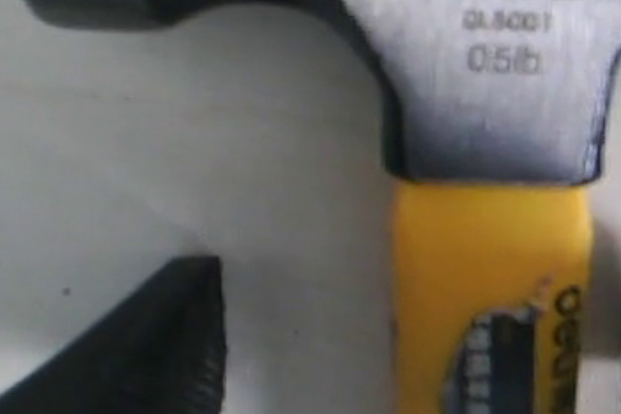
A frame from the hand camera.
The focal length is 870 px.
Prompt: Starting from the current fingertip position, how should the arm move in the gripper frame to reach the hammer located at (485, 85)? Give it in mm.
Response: right by 5, up by 39, back by 12

